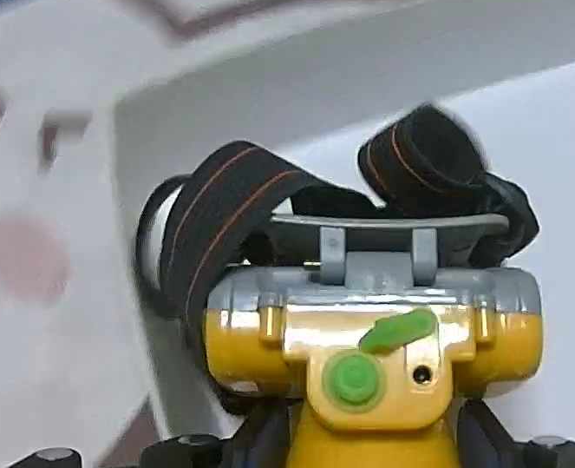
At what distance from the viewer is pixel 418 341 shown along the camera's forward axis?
116mm

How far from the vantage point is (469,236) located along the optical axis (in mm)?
140

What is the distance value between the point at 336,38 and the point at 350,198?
0.306 feet

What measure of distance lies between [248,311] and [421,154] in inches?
2.17

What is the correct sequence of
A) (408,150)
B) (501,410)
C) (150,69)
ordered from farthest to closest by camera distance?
(150,69), (501,410), (408,150)

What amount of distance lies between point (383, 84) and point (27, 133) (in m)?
0.151

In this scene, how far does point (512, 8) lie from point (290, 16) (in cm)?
10.2

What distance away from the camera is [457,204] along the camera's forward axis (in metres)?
0.148

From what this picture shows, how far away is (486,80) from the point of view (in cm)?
24.9

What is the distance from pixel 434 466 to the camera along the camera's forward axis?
0.367 feet

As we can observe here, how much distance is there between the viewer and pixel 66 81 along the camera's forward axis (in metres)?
0.273

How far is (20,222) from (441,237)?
0.177 meters

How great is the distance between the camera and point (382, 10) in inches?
8.56

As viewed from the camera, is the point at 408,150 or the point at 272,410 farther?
the point at 408,150

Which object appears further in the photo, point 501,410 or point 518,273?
point 501,410

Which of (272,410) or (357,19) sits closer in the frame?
(272,410)

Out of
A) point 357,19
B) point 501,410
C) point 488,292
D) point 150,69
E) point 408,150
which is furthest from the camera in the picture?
point 150,69

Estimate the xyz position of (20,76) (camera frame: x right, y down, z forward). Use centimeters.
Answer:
(-12.4, -7.2, 27.4)

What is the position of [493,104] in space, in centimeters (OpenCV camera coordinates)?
(8.2, -5.3, 24.9)

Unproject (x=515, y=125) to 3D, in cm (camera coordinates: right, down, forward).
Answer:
(8.9, -4.3, 24.1)

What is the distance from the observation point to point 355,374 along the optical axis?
0.368 feet

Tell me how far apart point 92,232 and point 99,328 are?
1.60 inches

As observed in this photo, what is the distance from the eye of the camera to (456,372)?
0.124m
